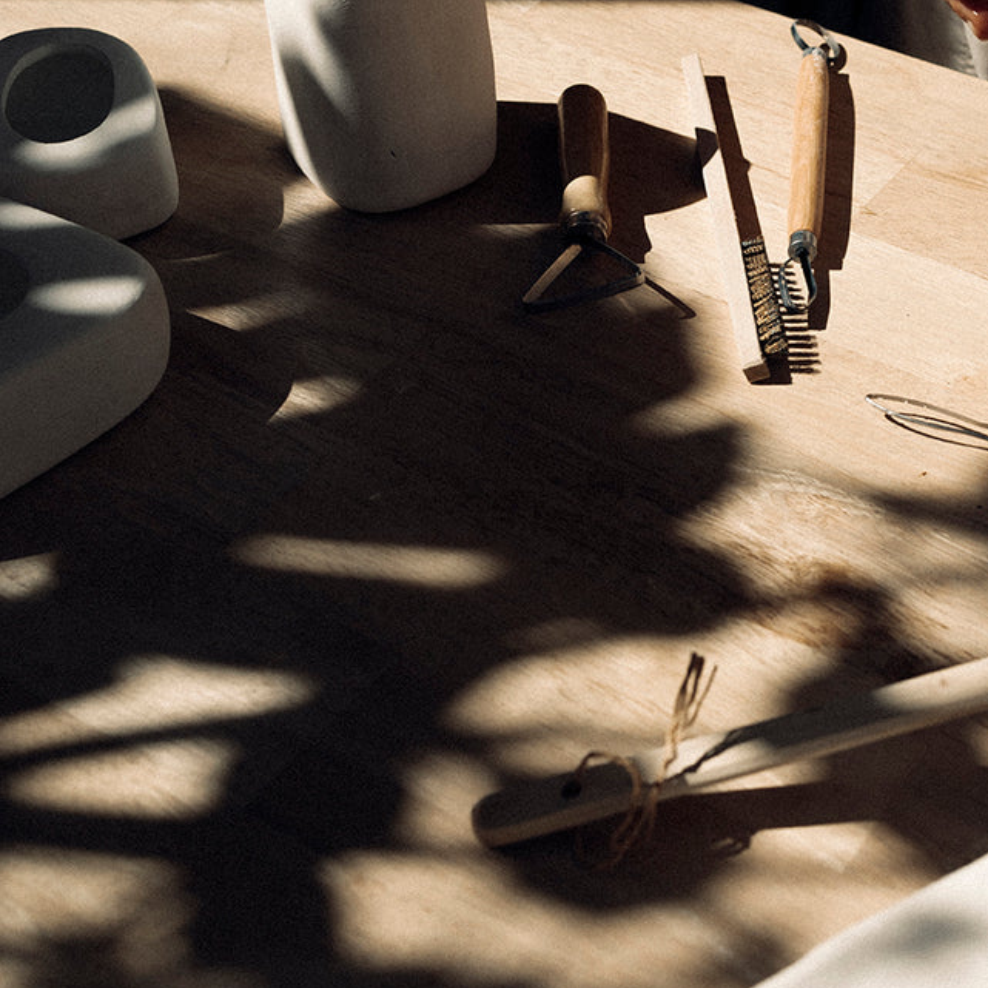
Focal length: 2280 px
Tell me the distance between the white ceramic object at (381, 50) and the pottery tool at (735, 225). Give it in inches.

5.6 in

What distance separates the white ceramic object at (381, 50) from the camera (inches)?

32.1 in

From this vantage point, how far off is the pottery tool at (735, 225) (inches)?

32.9 in

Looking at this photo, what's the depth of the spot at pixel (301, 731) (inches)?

26.8 in

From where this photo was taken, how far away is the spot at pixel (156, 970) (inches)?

24.7 in

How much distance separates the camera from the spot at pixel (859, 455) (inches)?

30.0 in

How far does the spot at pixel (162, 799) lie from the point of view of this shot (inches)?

26.2 in

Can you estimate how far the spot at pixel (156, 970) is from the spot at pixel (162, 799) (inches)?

2.2 in

